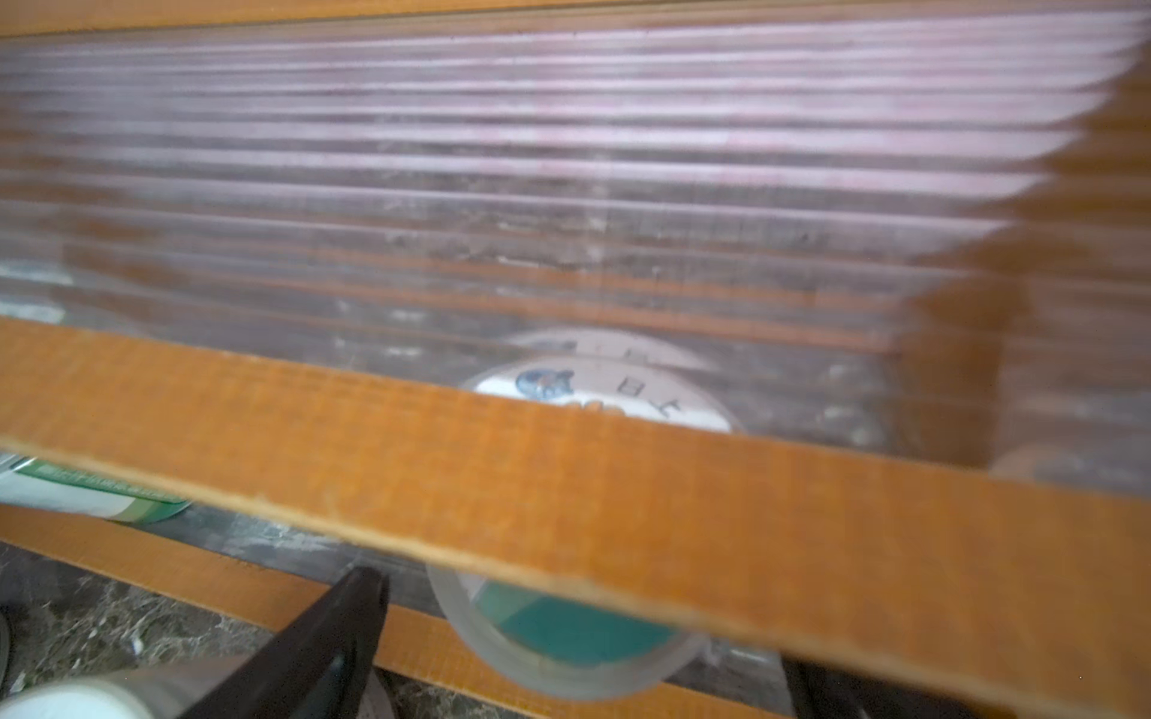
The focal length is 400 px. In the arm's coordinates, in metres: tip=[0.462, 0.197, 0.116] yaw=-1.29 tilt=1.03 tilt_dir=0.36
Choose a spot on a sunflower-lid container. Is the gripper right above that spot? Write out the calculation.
Sunflower-lid container: at (578, 647)
Going straight down, the gripper lands at: (573, 590)
Offset right in the picture ≈ 0.001 m
Offset up in the picture ≈ -0.011 m
Picture right, in the arm's axes = (cos(yaw), sin(yaw)) = (cos(-1.29), sin(-1.29)) = (0.277, -0.961)
Picture up, in the arm's axes = (-sin(yaw), cos(yaw)) = (0.961, 0.277)
Move = offset right × picture right + offset up × picture up = 0.001 × (0.277, -0.961) + (-0.011) × (0.961, 0.277) = (-0.010, -0.004) m
Target = tip + move = (0.462, 0.197) + (-0.010, -0.004) = (0.452, 0.193) m
Distance to move = √((-0.010)² + (-0.004)²) = 0.011 m
Lined up (within 0.02 m)? 0.011 < 0.02, so yes
